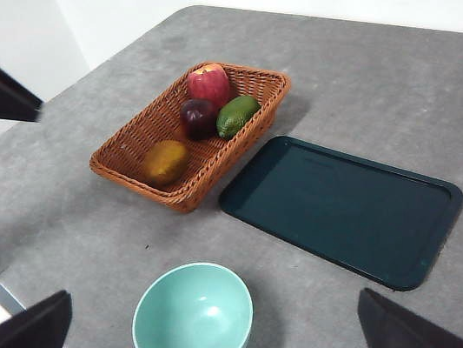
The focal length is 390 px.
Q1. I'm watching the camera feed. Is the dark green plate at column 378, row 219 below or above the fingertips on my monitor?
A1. above

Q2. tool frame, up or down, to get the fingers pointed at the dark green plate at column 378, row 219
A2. down

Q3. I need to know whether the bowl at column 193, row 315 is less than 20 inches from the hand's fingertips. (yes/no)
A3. yes

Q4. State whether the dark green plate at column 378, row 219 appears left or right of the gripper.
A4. right

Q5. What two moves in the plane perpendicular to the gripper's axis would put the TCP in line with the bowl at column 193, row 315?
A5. left 24 millimeters and down 192 millimeters

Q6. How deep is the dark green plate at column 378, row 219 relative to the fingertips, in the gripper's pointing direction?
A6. 324 millimeters

